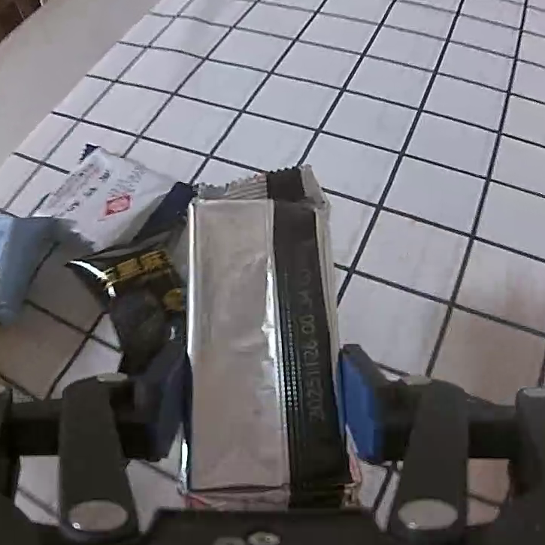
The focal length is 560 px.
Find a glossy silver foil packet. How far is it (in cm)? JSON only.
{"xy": [262, 423], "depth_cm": 11.8}
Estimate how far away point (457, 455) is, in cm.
6.8
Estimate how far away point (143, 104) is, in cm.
33.4
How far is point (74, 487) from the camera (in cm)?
6.1
